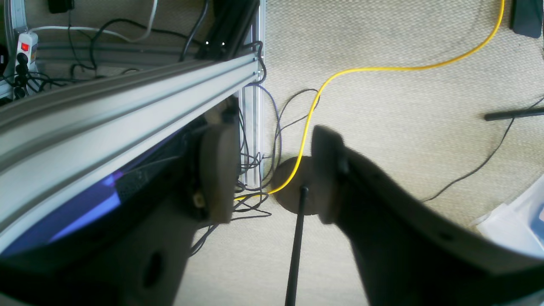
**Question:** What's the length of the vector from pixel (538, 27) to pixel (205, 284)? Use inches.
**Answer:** Estimated: 60.9 in.

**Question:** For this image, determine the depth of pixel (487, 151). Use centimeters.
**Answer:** It's about 66.2 cm away.

